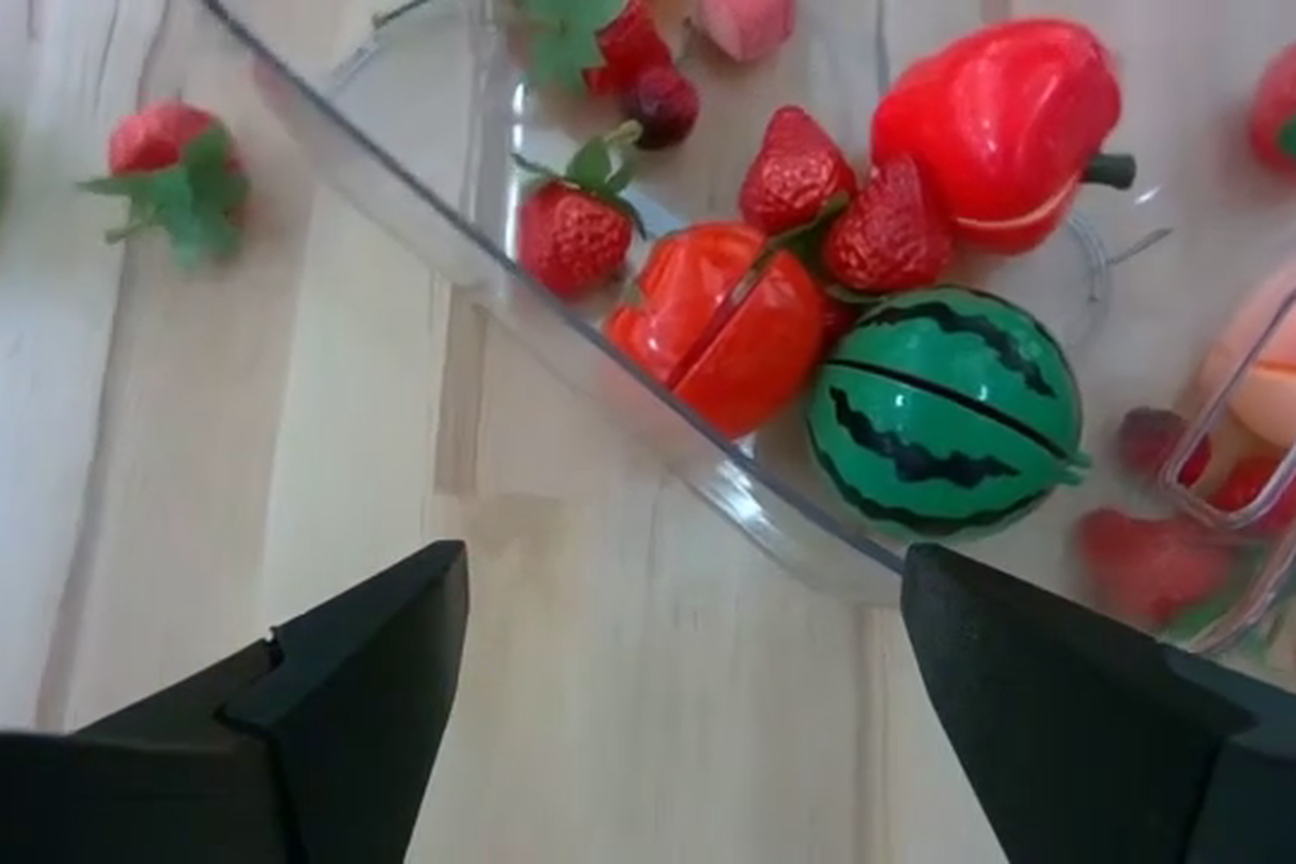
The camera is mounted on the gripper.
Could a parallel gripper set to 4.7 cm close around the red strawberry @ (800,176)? Yes
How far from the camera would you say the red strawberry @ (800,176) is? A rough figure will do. Around 21 cm
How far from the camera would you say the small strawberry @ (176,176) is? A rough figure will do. Around 20 cm
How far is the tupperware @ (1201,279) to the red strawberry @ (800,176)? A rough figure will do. Around 14 cm
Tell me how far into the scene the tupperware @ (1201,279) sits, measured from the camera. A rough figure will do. Around 24 cm
